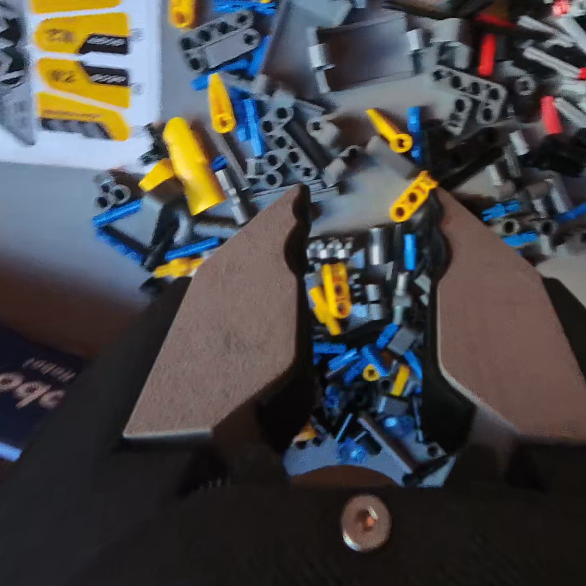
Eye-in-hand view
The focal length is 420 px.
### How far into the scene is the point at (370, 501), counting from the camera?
around 56 mm

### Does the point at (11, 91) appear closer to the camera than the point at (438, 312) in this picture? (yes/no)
no

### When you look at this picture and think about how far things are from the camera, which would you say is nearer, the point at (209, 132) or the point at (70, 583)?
the point at (70, 583)

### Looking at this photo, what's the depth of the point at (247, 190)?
around 181 mm

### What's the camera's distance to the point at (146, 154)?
around 183 mm

